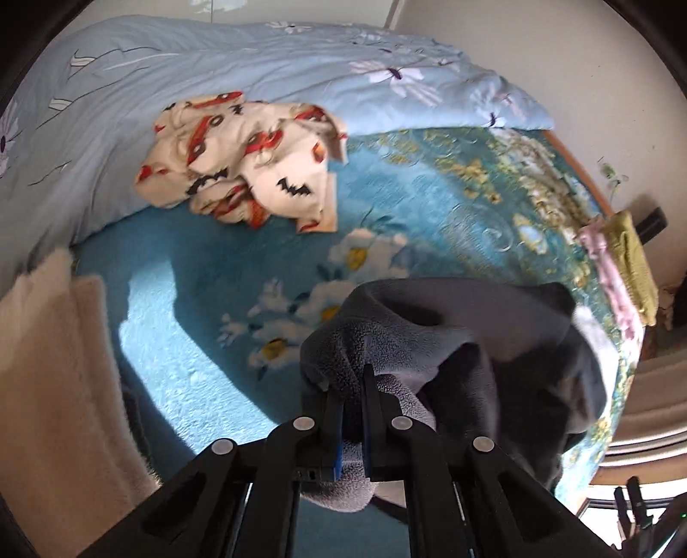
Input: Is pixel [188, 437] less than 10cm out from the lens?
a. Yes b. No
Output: b
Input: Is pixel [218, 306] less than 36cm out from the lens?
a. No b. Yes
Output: b
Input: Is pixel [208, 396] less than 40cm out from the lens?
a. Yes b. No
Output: a
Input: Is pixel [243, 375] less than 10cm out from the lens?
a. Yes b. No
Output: b
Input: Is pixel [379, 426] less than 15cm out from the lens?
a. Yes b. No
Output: a
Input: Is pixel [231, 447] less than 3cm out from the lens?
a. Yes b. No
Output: b
